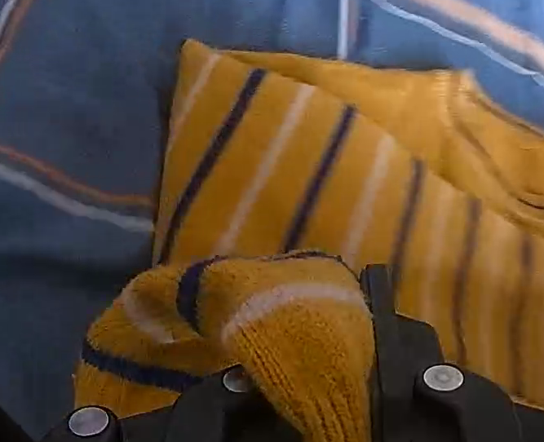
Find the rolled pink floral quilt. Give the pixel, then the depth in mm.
Not in frame
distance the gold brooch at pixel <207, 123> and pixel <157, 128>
Not in the image
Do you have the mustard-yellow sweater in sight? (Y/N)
Y
